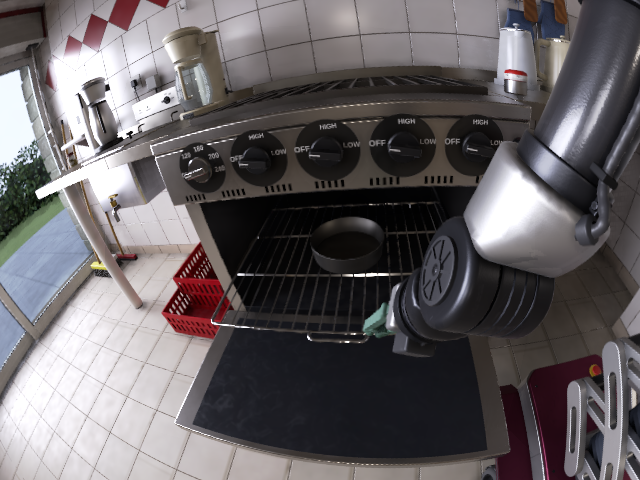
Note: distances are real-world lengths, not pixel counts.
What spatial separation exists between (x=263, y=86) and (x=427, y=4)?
759 millimetres

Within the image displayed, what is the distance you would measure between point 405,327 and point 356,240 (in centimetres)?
56.9

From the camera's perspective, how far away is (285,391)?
0.54 meters

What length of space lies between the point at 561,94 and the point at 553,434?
75.8 centimetres

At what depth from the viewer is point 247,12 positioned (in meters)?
0.85

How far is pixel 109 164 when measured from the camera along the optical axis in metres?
0.63

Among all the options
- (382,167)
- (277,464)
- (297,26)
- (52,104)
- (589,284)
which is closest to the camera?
(382,167)

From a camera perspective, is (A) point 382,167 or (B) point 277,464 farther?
(B) point 277,464

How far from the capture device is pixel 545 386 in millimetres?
473

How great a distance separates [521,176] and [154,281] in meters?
1.88

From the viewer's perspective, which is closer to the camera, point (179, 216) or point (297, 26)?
point (297, 26)

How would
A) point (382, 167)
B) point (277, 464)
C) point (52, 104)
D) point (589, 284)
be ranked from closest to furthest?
1. point (382, 167)
2. point (277, 464)
3. point (589, 284)
4. point (52, 104)

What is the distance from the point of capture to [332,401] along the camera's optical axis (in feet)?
1.66

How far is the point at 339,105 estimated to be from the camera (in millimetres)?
404

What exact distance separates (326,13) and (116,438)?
1.94 m

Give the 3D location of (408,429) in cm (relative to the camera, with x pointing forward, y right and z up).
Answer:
(42.3, 17.2, -36.8)

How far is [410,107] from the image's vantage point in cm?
38.5

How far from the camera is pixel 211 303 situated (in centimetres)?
124.0

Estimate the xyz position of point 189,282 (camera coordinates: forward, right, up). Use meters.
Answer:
(1.173, -0.612, -0.199)

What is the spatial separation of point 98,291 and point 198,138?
185.1cm

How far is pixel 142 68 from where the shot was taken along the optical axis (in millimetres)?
1022

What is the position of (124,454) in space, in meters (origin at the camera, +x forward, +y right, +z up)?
(0.642, -0.773, -0.848)

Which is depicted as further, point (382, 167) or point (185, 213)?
point (185, 213)
